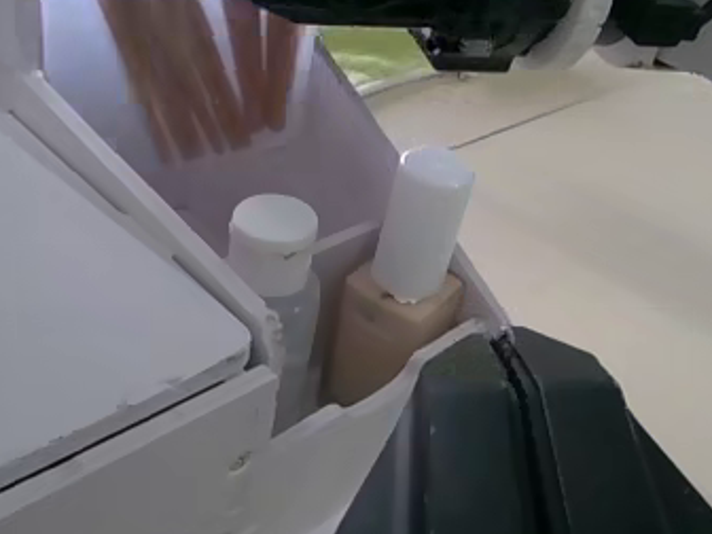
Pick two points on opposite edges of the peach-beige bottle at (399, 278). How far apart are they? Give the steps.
True size ≈ 3.7 cm
Endpoints: (359, 268), (462, 294)
Apparent size = √((462 - 359)² + (294 - 268)²) = 106 px
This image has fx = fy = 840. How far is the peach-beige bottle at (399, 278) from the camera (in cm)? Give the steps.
Distance from the camera = focal length · true size / apparent size = 840 · 3.7 / 106 = 29.3 cm
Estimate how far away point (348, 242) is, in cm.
26.5
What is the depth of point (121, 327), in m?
0.174
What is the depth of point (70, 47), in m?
0.248
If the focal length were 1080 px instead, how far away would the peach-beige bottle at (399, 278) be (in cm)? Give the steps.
Distance from the camera = focal length · true size / apparent size = 1080 · 3.7 / 106 = 37.7 cm
